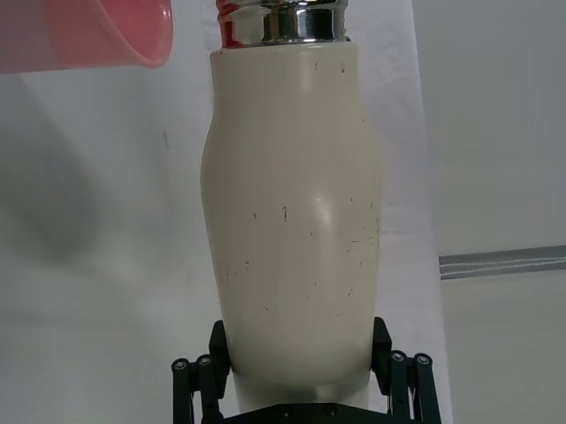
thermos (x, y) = (293, 222)
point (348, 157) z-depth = 10.6 cm.
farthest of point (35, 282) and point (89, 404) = Point (89, 404).
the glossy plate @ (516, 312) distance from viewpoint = Not in the image.
